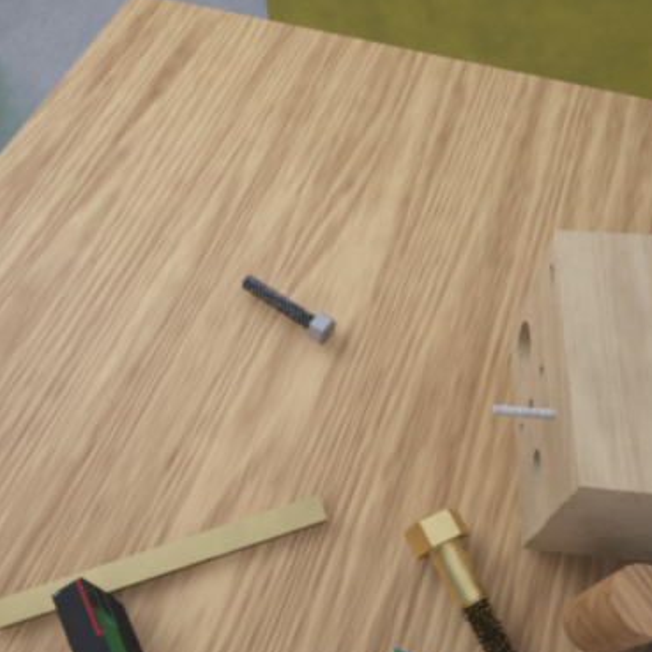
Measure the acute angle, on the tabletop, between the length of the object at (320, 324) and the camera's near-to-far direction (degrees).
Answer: Approximately 51 degrees
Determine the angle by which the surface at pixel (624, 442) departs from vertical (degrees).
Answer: Approximately 90 degrees
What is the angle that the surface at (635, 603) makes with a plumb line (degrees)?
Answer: Approximately 90 degrees
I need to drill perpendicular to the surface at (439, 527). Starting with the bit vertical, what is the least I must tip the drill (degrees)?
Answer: Approximately 0 degrees
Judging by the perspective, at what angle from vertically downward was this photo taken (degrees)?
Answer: Approximately 30 degrees
